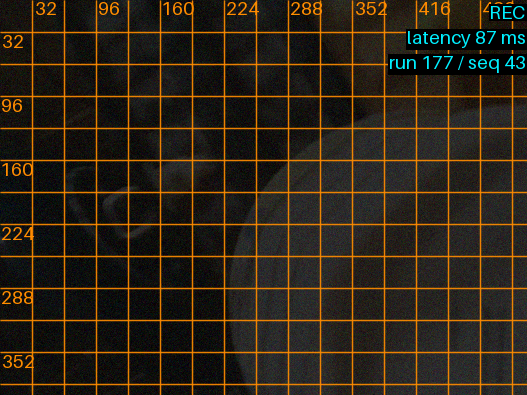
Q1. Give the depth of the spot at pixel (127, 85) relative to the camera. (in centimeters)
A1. 36.0

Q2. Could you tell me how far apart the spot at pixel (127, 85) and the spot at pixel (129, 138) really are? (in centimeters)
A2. 3.0

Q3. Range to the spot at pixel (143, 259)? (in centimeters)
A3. 39.9

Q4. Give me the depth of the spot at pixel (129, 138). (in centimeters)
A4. 35.2

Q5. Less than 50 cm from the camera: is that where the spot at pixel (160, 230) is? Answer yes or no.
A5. Yes.

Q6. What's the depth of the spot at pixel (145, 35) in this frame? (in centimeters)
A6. 36.6

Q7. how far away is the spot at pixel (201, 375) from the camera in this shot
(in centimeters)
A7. 38.3

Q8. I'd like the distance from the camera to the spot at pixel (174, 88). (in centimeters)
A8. 35.8

